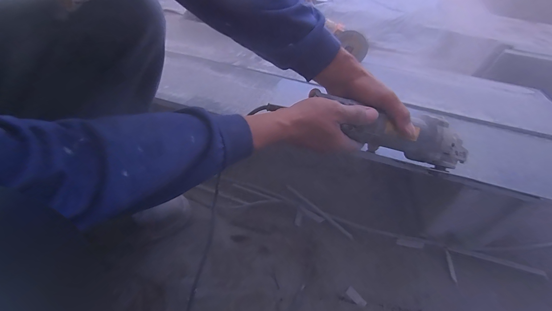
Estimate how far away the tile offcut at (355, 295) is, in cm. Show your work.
Endpoints: (347, 288), (364, 306)
Physical size: about 4.8 cm
Size in the image = sqrt((364 - 347)^2 + (306 - 288)^2) = 25 px
Focal length: about 270 px
Distance = focal length * physical size / size in the image = 270 * 4.8 / 25 = 51.8 cm
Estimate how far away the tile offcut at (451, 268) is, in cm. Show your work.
Endpoints: (446, 249), (455, 283)
Physical size: about 7.4 cm
Size in the image = sqrt((455 - 446)^2 + (283 - 249)^2) = 35 px
Distance = focal length * physical size / size in the image = 270 * 7.4 / 35 = 57.1 cm
